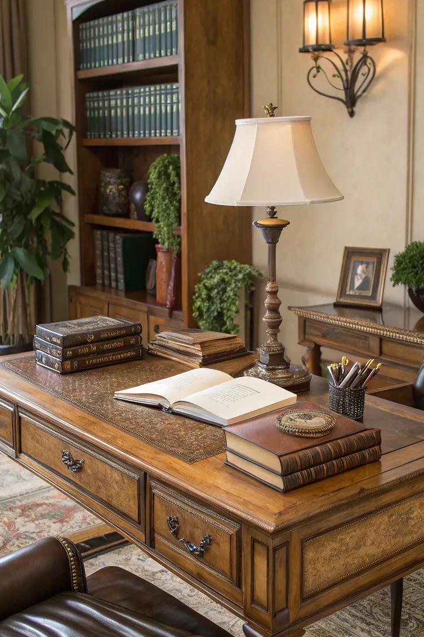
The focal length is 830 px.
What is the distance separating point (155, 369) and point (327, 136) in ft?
6.09

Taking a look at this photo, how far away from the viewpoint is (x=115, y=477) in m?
1.91

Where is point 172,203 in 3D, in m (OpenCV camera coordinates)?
(-0.20, -0.59, 4.21)

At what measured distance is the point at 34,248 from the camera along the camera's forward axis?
4.91 meters

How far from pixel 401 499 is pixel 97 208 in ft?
12.4

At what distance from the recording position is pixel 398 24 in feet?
11.2

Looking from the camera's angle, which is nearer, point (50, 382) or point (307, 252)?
point (50, 382)

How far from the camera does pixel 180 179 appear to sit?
4.17 metres

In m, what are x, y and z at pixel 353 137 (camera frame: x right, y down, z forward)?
(0.64, -0.81, 3.71)

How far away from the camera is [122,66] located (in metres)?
4.51

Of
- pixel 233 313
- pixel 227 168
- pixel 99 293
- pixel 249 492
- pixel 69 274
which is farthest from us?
pixel 69 274

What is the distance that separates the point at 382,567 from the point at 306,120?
1091 mm

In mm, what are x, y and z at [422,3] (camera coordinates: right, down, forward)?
(844, -1263, 3310)

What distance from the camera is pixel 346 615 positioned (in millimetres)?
2589

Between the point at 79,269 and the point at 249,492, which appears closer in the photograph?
the point at 249,492

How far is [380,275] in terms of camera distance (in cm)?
342

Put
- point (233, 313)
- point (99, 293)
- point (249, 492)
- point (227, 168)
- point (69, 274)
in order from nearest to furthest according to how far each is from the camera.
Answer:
point (249, 492)
point (227, 168)
point (233, 313)
point (99, 293)
point (69, 274)

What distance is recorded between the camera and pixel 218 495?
1565 millimetres

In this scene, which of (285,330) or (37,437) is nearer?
(37,437)

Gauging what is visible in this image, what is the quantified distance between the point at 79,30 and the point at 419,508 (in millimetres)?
4004

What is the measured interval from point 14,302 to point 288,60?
2.20 meters

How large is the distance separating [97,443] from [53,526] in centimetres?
154

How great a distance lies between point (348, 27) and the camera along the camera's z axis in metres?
3.46
